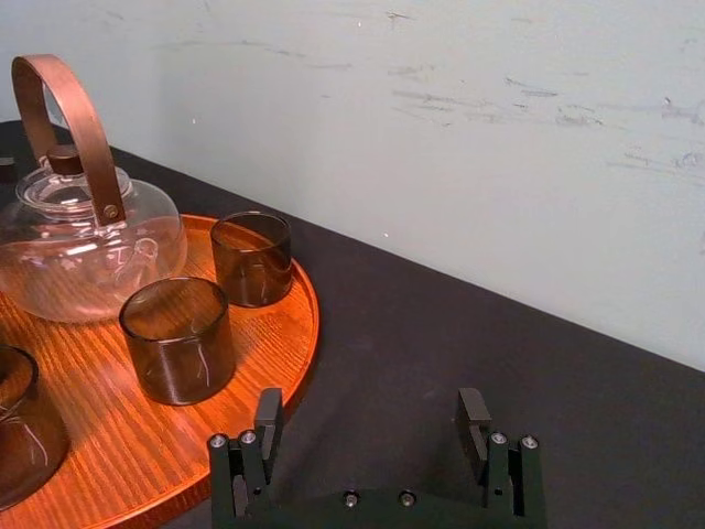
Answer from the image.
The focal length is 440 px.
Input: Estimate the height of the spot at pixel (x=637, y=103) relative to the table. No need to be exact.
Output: It's 19 cm up.
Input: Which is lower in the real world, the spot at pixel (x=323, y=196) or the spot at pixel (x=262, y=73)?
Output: The spot at pixel (x=323, y=196) is lower.
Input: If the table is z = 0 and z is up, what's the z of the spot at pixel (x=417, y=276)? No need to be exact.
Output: It's 0 cm up.
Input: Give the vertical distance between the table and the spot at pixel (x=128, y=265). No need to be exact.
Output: Its height is 6 cm.
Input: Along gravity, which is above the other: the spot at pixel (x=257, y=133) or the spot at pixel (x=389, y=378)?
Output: The spot at pixel (x=257, y=133) is higher.
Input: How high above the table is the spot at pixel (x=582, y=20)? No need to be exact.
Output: It's 23 cm up.
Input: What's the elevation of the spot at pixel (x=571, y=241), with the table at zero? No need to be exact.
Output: Its height is 7 cm.
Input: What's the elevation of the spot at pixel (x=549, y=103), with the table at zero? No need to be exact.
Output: Its height is 18 cm.
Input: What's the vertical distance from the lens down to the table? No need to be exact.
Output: It's 25 cm up.
